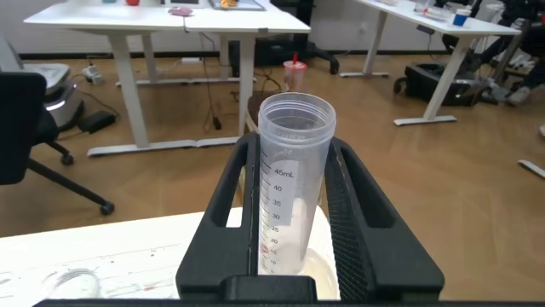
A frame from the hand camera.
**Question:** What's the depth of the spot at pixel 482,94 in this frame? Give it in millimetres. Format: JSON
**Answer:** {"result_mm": 2556}

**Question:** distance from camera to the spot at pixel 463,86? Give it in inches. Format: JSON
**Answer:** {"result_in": 89.7}

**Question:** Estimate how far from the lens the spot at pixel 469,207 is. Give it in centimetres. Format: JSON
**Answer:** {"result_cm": 145.9}

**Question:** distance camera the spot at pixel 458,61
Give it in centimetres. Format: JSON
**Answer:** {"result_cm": 180.7}

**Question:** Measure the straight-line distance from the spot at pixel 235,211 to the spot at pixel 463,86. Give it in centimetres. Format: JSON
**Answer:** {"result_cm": 259.4}

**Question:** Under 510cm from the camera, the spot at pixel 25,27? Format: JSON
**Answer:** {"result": true}

